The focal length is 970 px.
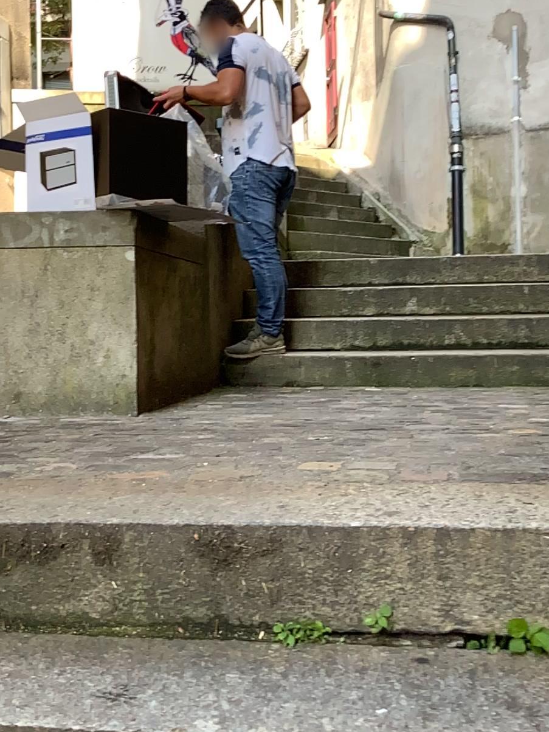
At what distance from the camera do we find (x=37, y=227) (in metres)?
3.15

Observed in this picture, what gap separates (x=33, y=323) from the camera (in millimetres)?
3177

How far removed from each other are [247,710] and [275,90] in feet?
11.7

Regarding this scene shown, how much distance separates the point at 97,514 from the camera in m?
1.57

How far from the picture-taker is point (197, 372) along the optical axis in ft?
12.7

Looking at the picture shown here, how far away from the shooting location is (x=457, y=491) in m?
1.61

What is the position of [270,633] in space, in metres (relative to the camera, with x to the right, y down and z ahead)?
(-0.01, 0.40, 1.50)

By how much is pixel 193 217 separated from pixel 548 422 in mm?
1383

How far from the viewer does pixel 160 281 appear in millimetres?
3281

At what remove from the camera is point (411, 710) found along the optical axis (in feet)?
3.98

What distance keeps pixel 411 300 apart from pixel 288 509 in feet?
10.9

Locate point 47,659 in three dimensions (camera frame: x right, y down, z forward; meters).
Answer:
(-0.32, 0.42, 1.43)

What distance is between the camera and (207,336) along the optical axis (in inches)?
160

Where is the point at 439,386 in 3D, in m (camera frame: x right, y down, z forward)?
(0.65, 0.08, 3.85)

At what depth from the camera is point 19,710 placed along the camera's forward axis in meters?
1.28

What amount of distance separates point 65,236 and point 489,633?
213cm

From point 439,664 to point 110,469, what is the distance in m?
0.86
